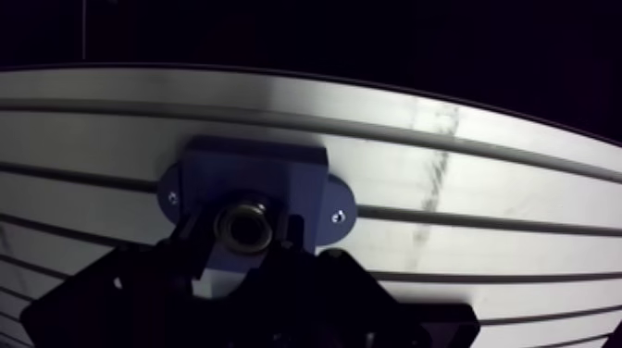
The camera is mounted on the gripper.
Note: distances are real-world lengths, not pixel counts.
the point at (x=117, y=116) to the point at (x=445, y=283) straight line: 9.8 inches
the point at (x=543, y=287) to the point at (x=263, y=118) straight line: 10.5 inches
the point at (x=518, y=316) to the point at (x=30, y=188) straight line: 16.5 inches
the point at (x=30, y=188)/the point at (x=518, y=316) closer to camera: the point at (x=30, y=188)
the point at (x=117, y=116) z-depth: 7.3 inches
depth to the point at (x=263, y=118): 7.6 inches
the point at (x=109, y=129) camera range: 7.5 inches
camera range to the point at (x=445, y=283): 9.5 inches
